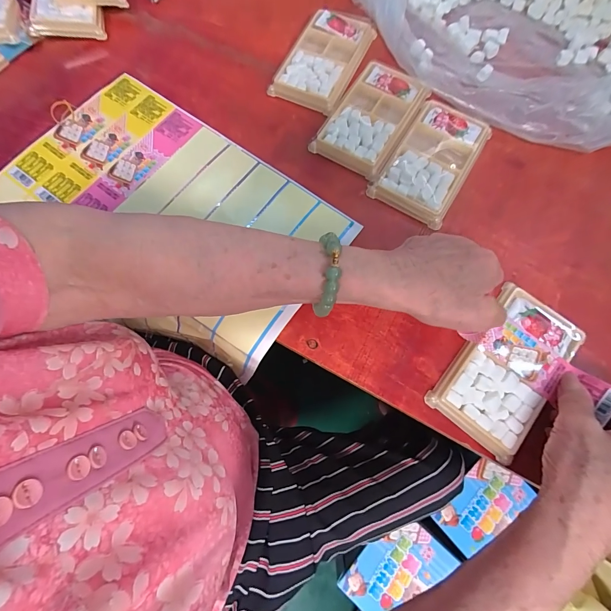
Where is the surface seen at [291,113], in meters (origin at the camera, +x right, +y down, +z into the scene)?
(-0.016, -0.215, 0.366)

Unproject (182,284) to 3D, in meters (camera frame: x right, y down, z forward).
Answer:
(-0.076, -0.013, 0.202)

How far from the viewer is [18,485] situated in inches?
6.28

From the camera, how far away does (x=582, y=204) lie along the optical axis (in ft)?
1.094

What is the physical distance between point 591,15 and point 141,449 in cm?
66.3

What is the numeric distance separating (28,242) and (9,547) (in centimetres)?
14.6

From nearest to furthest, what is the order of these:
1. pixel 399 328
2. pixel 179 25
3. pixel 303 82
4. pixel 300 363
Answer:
pixel 399 328 < pixel 303 82 < pixel 179 25 < pixel 300 363

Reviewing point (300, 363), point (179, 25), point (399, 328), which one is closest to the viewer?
point (399, 328)

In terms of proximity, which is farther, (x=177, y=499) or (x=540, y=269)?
(x=540, y=269)

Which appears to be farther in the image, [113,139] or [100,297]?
[113,139]

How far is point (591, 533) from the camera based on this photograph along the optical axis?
0.619 feet

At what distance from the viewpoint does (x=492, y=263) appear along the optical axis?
0.240 m

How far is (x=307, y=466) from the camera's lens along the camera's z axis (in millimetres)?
452

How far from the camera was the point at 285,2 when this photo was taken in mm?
408

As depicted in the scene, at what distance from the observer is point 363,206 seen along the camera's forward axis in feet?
1.103

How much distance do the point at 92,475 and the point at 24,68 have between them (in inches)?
19.23

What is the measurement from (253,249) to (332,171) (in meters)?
0.188

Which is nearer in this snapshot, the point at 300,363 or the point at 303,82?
the point at 303,82

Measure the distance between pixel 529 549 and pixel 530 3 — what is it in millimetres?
577

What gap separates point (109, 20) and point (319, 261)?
1.545ft

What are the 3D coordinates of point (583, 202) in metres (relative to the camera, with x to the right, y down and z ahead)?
(0.285, -0.106, 0.334)

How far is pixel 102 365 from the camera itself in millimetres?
235

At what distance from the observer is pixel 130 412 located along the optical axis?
0.242 meters
